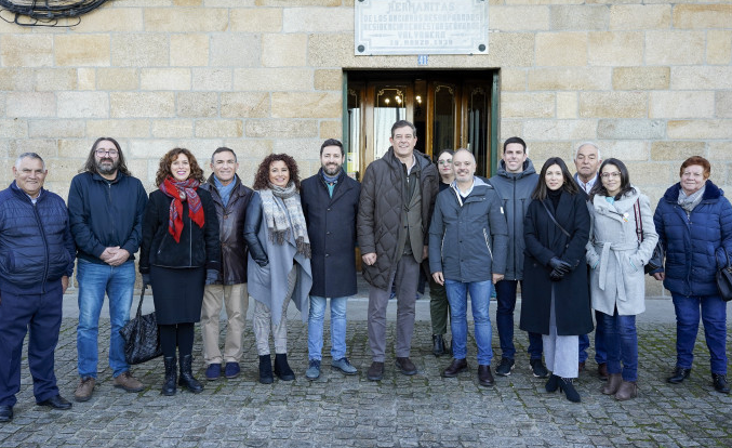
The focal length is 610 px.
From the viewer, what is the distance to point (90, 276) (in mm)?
4276

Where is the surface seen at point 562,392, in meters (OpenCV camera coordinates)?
(1.42, 1.21, 4.43)

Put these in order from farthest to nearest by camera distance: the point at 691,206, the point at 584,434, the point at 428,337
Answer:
the point at 428,337 > the point at 691,206 > the point at 584,434

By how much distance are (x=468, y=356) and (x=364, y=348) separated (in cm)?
92

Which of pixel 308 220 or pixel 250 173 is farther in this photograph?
pixel 250 173

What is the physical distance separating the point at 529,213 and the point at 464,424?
1593 millimetres

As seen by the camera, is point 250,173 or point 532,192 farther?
point 250,173

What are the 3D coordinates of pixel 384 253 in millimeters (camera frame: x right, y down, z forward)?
(142, 230, 4727)

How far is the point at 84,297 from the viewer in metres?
4.27

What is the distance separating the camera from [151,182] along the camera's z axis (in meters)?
7.60

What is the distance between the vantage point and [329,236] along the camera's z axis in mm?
4727

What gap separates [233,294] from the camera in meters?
4.76

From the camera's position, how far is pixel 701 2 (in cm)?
725

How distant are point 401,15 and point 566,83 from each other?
84.2 inches

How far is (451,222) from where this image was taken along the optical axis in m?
4.69

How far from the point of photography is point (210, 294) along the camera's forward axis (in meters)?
4.69

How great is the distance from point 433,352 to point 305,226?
1700mm

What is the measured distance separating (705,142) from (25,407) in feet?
24.4

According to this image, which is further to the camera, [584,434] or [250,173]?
[250,173]

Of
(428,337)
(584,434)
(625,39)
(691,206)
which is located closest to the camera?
(584,434)

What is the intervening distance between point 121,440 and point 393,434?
1.60 m

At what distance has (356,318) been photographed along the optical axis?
6.62 m

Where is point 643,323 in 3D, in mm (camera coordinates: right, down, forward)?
(2906, 1035, 6437)
